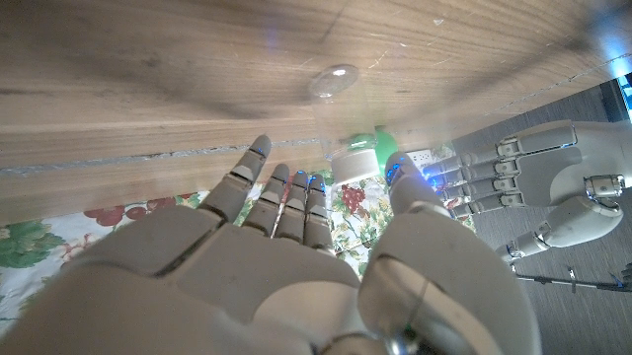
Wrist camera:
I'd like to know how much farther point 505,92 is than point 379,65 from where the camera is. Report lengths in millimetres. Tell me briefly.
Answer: Roughly 171 mm.
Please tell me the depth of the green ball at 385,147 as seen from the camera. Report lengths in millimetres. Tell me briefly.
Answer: Looks like 333 mm.
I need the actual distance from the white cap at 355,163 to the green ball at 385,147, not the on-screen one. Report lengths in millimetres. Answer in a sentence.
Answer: It's about 190 mm.
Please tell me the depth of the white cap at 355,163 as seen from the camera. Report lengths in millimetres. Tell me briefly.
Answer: Approximately 162 mm.
